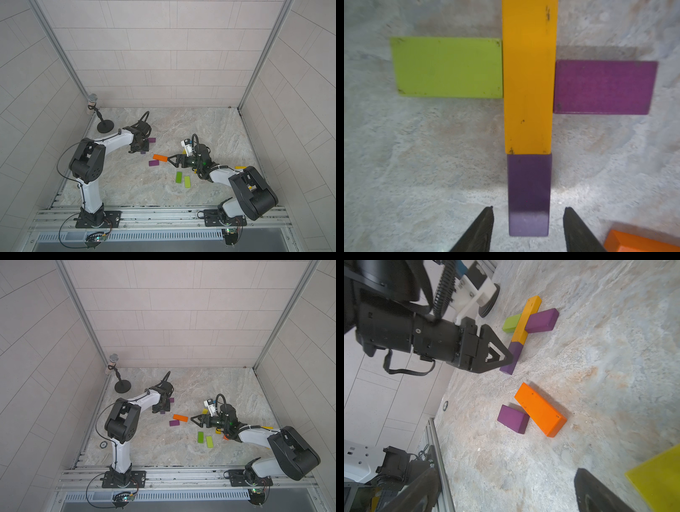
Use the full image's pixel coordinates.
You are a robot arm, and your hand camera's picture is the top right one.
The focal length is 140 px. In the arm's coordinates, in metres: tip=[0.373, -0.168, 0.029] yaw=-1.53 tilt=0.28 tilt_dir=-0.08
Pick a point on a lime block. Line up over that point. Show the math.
Lime block: pixel (448, 67)
Going straight down, the gripper lands at: (528, 211)
Error right in the image ≈ -0.044 m
Error up in the image ≈ 0.086 m
Image right, in the arm's axes = (cos(yaw), sin(yaw)) = (cos(-1.53), sin(-1.53)) = (0.041, -0.999)
Image up, in the arm's axes = (-sin(yaw), cos(yaw)) = (0.999, 0.041)
Move = error right × image right + error up × image up = -0.044 × (0.041, -0.999) + 0.086 × (0.999, 0.041) = (0.084, 0.047) m
Goal = tip + move = (0.373, -0.168) + (0.084, 0.047) = (0.457, -0.121) m
Distance to move = √(0.084² + 0.047²) = 0.096 m
Lined up to begin with (within 0.02 m)? 0.096 ≥ 0.02, so no
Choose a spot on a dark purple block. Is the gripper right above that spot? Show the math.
Dark purple block: pixel (529, 185)
Going straight down, the gripper lands at: (528, 211)
Error right in the image ≈ 0.001 m
Error up in the image ≈ 0.018 m
Image right, in the arm's axes = (cos(yaw), sin(yaw)) = (cos(-1.53), sin(-1.53)) = (0.041, -0.999)
Image up, in the arm's axes = (-sin(yaw), cos(yaw)) = (0.999, 0.041)
Move = error right × image right + error up × image up = 0.001 × (0.041, -0.999) + 0.018 × (0.999, 0.041) = (0.018, 0.000) m
Goal = tip + move = (0.373, -0.168) + (0.018, 0.000) = (0.391, -0.168) m
Distance to move = √(0.018² + 0.000²) = 0.018 m
Lined up (within 0.02 m)? 0.018 < 0.02, so yes
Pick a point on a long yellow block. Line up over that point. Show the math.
Long yellow block: pixel (528, 76)
Going straight down, the gripper lands at: (528, 211)
Error right in the image ≈ 0.000 m
Error up in the image ≈ 0.081 m
Image right, in the arm's axes = (cos(yaw), sin(yaw)) = (cos(-1.53), sin(-1.53)) = (0.041, -0.999)
Image up, in the arm's axes = (-sin(yaw), cos(yaw)) = (0.999, 0.041)
Move = error right × image right + error up × image up = 0.000 × (0.041, -0.999) + 0.081 × (0.999, 0.041) = (0.081, 0.003) m
Goal = tip + move = (0.373, -0.168) + (0.081, 0.003) = (0.454, -0.165) m
Distance to move = √(0.081² + 0.003²) = 0.081 m
Lined up to begin with (within 0.02 m)? 0.081 ≥ 0.02, so no
